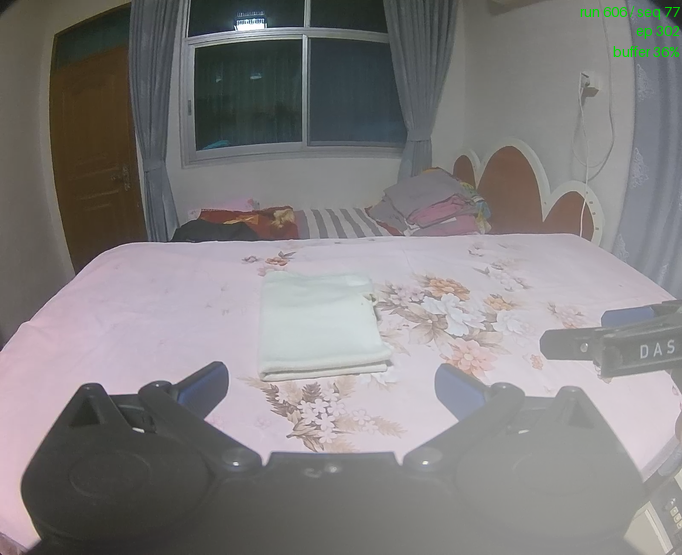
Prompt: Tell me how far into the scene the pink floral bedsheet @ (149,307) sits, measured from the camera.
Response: 52.0 centimeters

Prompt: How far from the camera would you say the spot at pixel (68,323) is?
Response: 43.9 centimeters

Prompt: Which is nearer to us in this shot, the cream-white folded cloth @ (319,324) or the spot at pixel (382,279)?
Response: The cream-white folded cloth @ (319,324)

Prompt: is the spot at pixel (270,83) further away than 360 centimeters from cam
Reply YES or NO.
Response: NO

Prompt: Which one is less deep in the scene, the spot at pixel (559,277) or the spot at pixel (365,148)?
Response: The spot at pixel (559,277)

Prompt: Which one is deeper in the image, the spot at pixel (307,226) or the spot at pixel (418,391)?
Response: The spot at pixel (307,226)

